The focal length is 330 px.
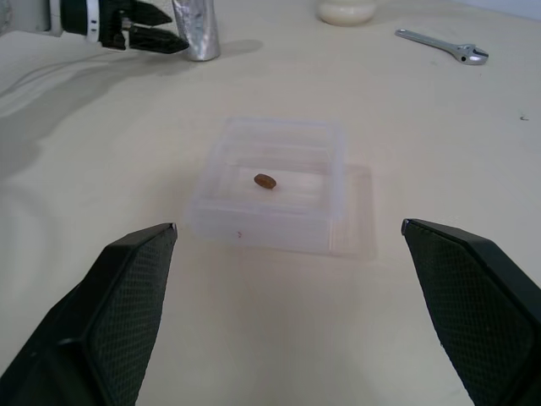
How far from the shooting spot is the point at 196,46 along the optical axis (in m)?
0.41

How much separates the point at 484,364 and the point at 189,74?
0.41 m

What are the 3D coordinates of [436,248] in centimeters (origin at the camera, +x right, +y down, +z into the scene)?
(4.5, 1.2, 8.5)

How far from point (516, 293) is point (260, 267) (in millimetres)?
151

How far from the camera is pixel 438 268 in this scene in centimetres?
8.4

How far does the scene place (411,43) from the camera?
1.522 ft

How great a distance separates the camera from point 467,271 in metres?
0.07

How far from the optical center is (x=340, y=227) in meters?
0.23

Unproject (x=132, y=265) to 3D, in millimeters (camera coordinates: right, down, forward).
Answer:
(-28, 14, 71)

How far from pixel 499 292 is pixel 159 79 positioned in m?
0.41

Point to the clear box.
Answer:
[253,223]

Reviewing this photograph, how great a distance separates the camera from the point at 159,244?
89 mm

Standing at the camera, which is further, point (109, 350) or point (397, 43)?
point (397, 43)

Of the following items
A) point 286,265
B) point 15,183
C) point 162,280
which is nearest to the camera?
point 162,280

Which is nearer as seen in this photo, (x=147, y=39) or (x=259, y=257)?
(x=259, y=257)

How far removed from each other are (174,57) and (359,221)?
1.124ft

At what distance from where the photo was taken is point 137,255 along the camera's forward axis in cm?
7.4

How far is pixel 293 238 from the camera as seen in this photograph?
0.22 m
